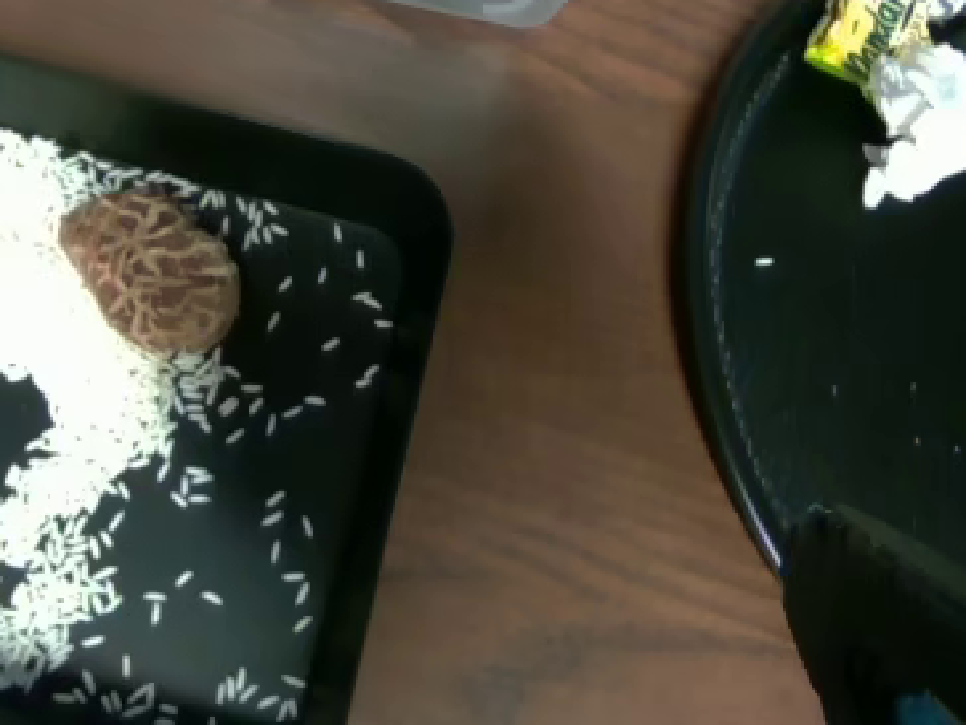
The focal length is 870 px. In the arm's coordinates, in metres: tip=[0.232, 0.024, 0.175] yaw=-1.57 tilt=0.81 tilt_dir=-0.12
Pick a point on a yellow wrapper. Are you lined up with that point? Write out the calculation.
Yellow wrapper: at (874, 19)
Where the gripper would land if it went straight down: (301, 558)
Gap right in the image ≈ 0.207 m
Gap up in the image ≈ 0.193 m
Image right, in the arm's axes = (cos(yaw), sin(yaw)) = (cos(-1.57), sin(-1.57)) = (0.001, -1.000)
Image up, in the arm's axes = (-sin(yaw), cos(yaw)) = (1.000, 0.001)
Move = gap right × image right + gap up × image up = 0.207 × (0.001, -1.000) + 0.193 × (1.000, 0.001) = (0.193, -0.207) m
Goal = tip + move = (0.232, 0.024) + (0.193, -0.207) = (0.425, -0.183) m
Distance to move = √(0.193² + (-0.207)²) = 0.283 m
Lined up (within 0.02 m)? 0.283 ≥ 0.02, so no
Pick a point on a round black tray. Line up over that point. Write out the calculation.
Round black tray: at (964, 351)
Where the gripper would land if it went straight down: (301, 558)
Gap right in the image ≈ 0.238 m
Gap up in the image ≈ 0.072 m
Image right, in the arm's axes = (cos(yaw), sin(yaw)) = (cos(-1.57), sin(-1.57)) = (0.001, -1.000)
Image up, in the arm's axes = (-sin(yaw), cos(yaw)) = (1.000, 0.001)
Move = gap right × image right + gap up × image up = 0.238 × (0.001, -1.000) + 0.072 × (1.000, 0.001) = (0.072, -0.238) m
Goal = tip + move = (0.232, 0.024) + (0.072, -0.238) = (0.304, -0.214) m
Distance to move = √(0.072² + (-0.238)²) = 0.249 m
Lined up to begin with (within 0.02 m)? 0.249 ≥ 0.02, so no
